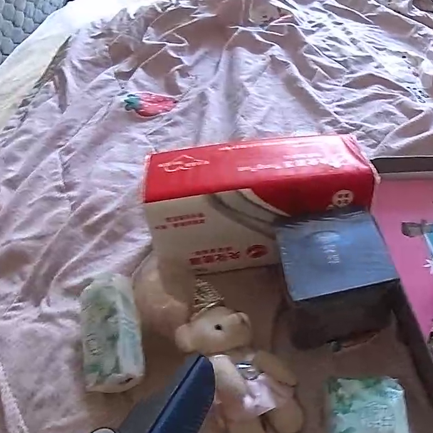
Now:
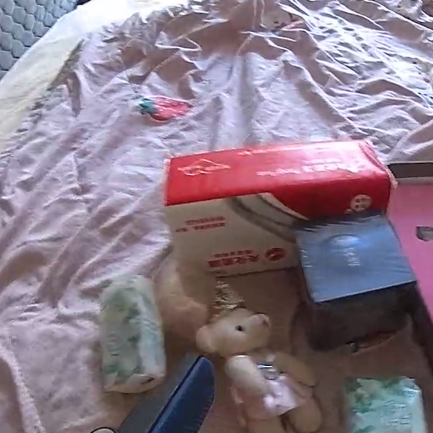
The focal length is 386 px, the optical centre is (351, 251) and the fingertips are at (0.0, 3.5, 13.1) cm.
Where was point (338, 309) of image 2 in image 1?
[318, 307]
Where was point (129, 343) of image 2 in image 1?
[108, 342]
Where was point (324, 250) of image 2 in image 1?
[304, 248]
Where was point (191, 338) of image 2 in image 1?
[170, 336]
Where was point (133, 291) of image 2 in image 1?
[112, 290]
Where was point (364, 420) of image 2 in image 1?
[345, 421]
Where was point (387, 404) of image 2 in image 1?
[368, 405]
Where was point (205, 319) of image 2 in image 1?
[186, 317]
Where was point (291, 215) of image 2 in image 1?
[272, 211]
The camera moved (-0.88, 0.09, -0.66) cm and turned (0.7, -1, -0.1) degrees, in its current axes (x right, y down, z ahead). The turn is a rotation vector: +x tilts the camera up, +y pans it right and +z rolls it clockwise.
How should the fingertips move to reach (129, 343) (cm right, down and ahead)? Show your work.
Same point in image 1: (108, 342)
Lens distortion: too large to triangulate
Depth by eye ≈ 22.1 cm
Right of the camera ≈ -14.7 cm
Down from the camera ≈ 6.1 cm
Offset = (right, down, depth) - fingertips = (-14.7, 6.1, 22.1) - (0.0, 3.5, 13.1) = (-14.7, 2.6, 9.0) cm
Would the fingertips close on that exact spot? no
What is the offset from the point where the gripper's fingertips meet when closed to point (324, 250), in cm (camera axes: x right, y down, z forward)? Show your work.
Same point in image 1: (304, 248)
Lens distortion: small
Without the rotation = (304, 248) rotated by (-0.7, 1, 0.1) degrees = (311, 253)
Disparity in x = 311 - 324 = -13 px
Pixels from centre = 311 - 351 = -40 px
Depth = (focal length × move right - pixels from centre × move ahead) / disparity = (386 × (-0.88) - (-40) × (-0.66)) / (-13) = (-339.68 - 26.4) / (-13) = -366.08 / (-13) = 28.2 cm
Right of the camera = (x - centre x) × depth / focal length = (324 - 351) × 28.2 / 386 = -2.0 cm
Down from the camera = (y - centre y) × depth / focal length = (250 - 251) × 28.2 / 386 = -0.1 cm
Offset = (right, down, depth) - fingertips = (-2.0, -0.1, 28.2) - (0.0, 3.5, 13.1) = (-2.0, -3.6, 15.1) cm
Would the fingertips close on that exact spot? no
